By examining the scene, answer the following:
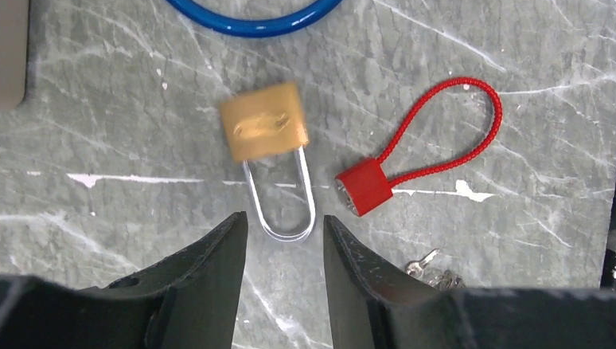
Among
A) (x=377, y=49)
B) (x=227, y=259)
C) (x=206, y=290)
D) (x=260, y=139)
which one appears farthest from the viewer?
(x=377, y=49)

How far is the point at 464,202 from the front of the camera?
0.276 m

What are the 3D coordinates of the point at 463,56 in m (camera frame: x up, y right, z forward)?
(0.090, 0.119, 0.266)

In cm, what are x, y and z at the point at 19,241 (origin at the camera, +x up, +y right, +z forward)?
(-5.1, -21.9, 25.1)

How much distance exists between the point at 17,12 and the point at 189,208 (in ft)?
0.566

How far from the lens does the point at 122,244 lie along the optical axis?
0.258 m

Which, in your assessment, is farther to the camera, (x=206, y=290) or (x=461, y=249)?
(x=461, y=249)

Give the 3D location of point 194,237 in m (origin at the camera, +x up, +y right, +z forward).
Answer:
(-0.048, -0.088, 0.262)

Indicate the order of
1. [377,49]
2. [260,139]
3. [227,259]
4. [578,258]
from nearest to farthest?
[227,259]
[260,139]
[377,49]
[578,258]

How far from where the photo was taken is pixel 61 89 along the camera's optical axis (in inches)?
9.65

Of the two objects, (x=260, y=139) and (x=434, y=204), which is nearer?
(x=260, y=139)

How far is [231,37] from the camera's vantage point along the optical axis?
0.252m

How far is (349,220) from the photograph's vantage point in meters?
0.270

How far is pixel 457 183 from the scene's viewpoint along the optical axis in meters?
0.274

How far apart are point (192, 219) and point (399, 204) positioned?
0.162 meters

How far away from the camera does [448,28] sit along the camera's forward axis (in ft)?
0.863

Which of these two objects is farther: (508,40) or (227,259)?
(508,40)

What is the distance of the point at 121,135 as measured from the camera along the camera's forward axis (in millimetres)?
251

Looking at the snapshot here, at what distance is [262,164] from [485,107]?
0.179 meters

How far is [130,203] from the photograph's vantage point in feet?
0.839

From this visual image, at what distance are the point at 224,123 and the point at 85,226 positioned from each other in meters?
0.135

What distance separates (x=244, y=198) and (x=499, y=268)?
0.215 meters

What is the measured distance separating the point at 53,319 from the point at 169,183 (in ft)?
0.770
